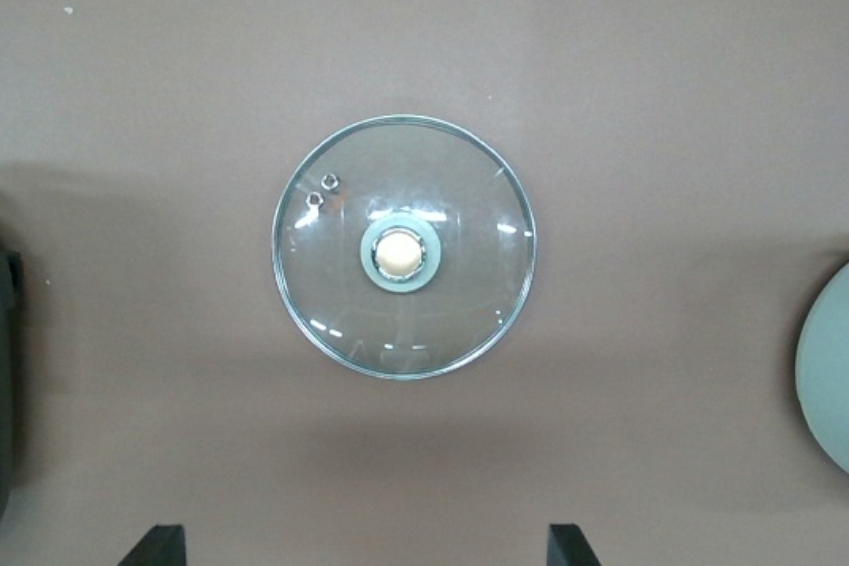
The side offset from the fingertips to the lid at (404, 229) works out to 0.7 cm to the right.
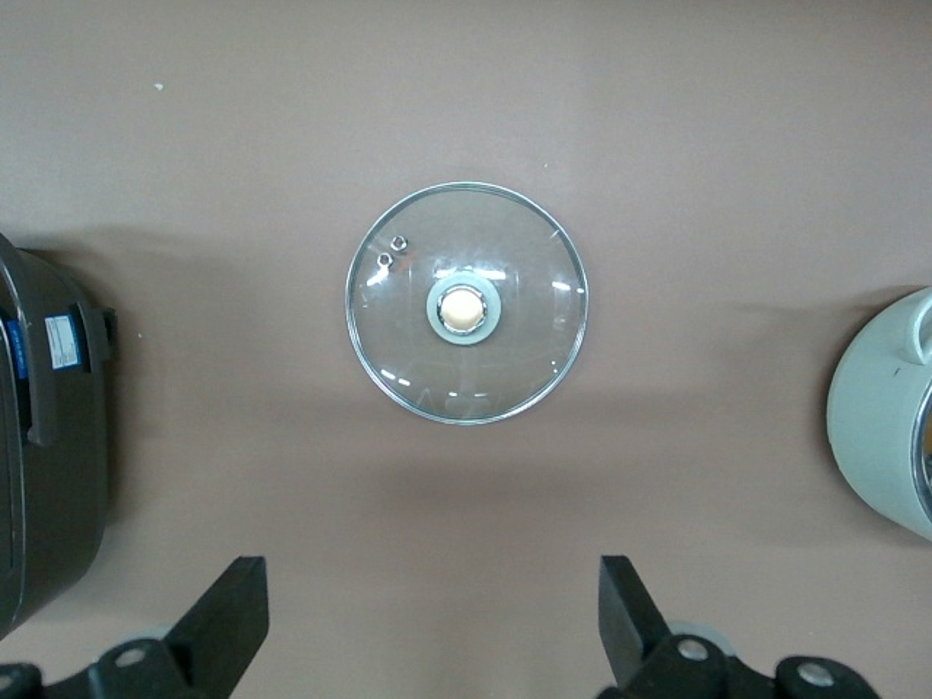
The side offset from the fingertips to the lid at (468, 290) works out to 0.7 cm to the right.
